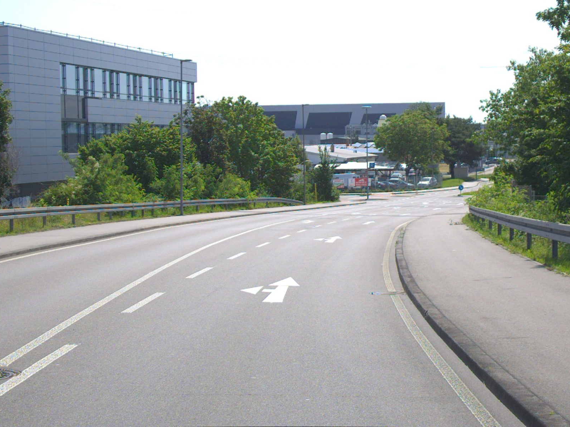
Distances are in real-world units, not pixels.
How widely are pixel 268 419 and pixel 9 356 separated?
11.5 ft

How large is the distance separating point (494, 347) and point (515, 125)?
178 feet

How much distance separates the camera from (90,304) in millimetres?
15645

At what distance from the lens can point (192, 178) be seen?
69.9m

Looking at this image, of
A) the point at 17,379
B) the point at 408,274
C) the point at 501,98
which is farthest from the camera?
the point at 501,98

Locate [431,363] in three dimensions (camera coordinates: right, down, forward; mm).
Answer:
(1291, 1312, 10766)

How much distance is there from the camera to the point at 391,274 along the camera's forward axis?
72.7 feet

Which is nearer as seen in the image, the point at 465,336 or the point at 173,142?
the point at 465,336

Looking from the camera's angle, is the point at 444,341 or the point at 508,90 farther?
the point at 508,90

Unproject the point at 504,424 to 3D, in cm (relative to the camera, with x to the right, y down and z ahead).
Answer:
(143, 137, 796)

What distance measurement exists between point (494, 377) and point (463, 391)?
355mm

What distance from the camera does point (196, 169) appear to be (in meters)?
72.9

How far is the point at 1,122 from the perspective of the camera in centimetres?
4418

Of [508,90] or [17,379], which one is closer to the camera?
[17,379]

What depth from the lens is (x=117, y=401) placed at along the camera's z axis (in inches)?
343

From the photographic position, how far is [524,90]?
69457 millimetres

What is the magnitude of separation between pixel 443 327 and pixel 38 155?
3335cm

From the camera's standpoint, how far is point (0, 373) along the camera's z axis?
9.95 metres

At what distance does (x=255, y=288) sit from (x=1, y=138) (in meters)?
27.5

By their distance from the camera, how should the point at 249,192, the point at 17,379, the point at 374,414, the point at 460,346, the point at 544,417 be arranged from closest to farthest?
1. the point at 544,417
2. the point at 374,414
3. the point at 17,379
4. the point at 460,346
5. the point at 249,192

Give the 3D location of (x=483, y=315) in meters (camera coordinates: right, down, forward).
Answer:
(2.24, 1.14, 13.74)

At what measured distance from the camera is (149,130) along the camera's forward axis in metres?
69.7

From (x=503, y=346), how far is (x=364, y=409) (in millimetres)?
2886
